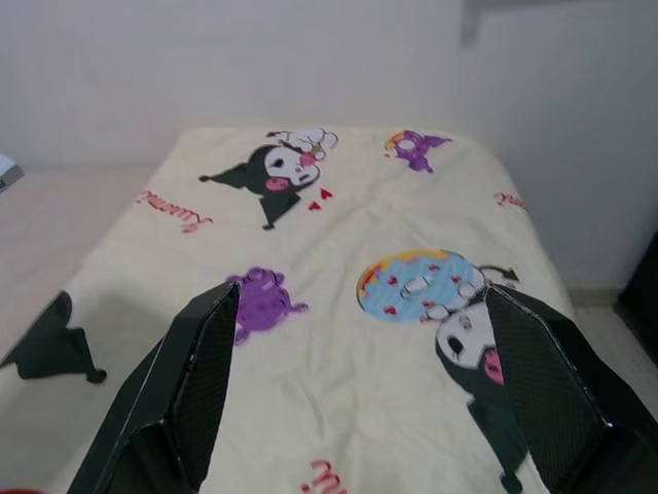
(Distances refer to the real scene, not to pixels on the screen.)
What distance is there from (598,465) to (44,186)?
3.285ft

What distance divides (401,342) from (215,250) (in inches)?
11.35

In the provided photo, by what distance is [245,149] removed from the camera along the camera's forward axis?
766 millimetres

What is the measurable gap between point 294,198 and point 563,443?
60.9cm

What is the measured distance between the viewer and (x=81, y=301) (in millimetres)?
515

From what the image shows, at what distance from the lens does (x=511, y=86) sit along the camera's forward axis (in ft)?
2.520

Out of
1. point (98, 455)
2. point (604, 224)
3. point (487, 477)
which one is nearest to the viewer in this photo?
point (98, 455)

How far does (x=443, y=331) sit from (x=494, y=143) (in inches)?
20.33

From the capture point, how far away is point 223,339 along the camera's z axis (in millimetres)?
94

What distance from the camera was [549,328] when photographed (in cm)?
8.4

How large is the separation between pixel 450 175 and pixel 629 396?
2.096 ft

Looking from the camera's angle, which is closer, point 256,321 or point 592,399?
point 592,399

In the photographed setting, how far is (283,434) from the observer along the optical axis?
373 mm

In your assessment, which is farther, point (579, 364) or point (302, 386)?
point (302, 386)

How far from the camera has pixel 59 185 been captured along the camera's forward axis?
842mm

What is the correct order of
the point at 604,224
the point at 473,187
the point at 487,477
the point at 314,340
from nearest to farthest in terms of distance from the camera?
the point at 487,477, the point at 314,340, the point at 473,187, the point at 604,224

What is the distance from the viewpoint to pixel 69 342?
468 mm

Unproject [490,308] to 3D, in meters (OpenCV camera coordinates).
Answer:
(0.044, 0.019, 0.112)

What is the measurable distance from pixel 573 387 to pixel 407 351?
0.371 metres

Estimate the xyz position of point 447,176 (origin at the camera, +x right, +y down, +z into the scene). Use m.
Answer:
(0.193, -0.101, 0.676)

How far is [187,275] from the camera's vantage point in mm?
543

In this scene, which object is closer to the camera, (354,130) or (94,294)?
(94,294)

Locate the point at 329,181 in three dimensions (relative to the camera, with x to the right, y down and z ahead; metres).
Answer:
(0.002, -0.094, 0.691)
